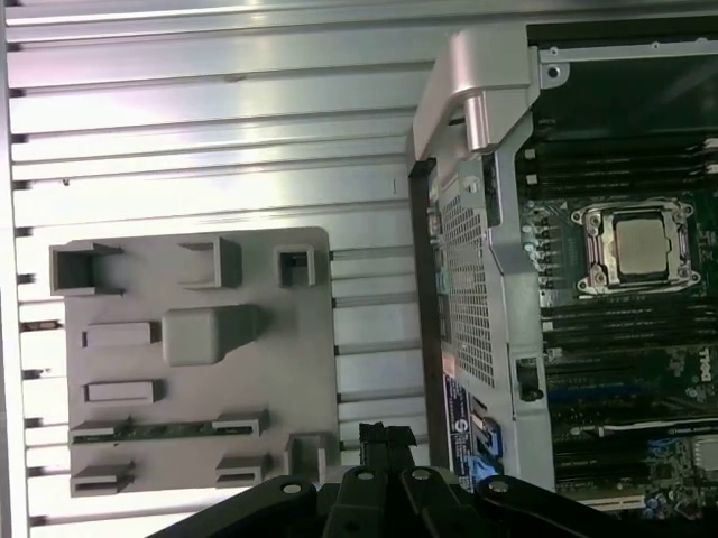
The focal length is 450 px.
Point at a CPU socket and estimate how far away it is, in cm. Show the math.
Position in the image: (636, 240)
Edges: (587, 251), (688, 243)
Size in pixels = √((688 - 587)² + (251 - 243)²) = 101 px
Real size ≈ 8.3 cm
Depth = focal length · real size / size in pixels = 450 · 8.3 / 101 = 37.0 cm
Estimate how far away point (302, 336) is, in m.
0.37
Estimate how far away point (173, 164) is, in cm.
37.5
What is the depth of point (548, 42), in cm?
21.1
